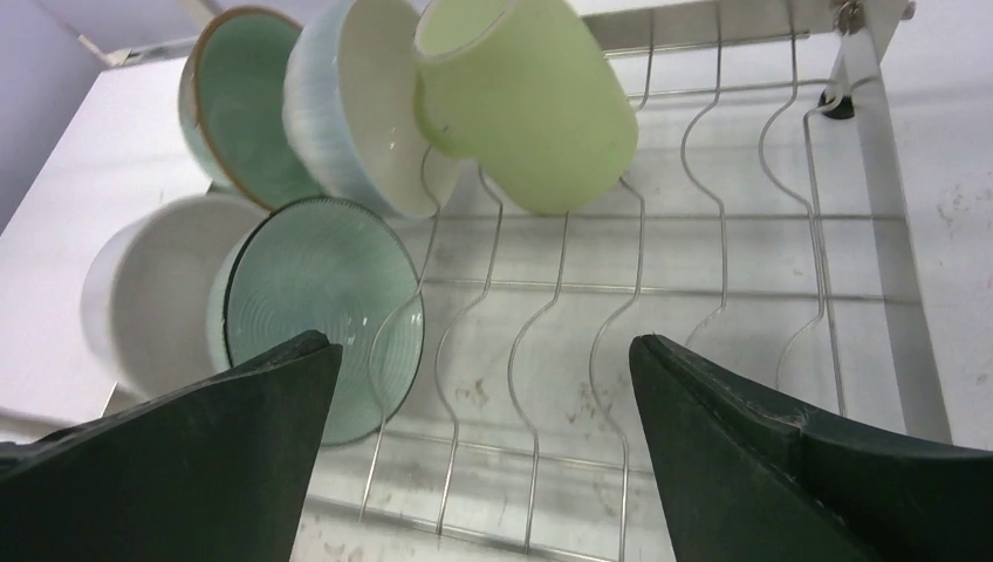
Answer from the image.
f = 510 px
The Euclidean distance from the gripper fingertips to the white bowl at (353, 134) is 13.0 centimeters.
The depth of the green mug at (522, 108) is 21.9 centimeters.
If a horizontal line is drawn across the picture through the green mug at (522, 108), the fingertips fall below it.
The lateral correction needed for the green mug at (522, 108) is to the right.
